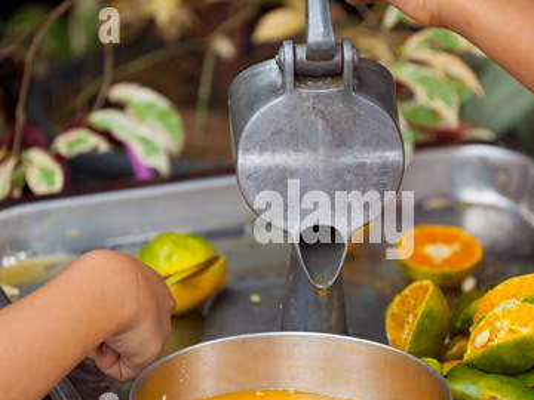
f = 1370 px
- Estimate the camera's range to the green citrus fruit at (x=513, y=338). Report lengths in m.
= 0.776
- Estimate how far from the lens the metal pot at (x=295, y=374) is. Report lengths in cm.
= 79.9
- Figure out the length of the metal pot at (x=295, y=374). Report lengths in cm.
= 17.5
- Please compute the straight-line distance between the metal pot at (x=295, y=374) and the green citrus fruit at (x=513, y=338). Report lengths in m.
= 0.128
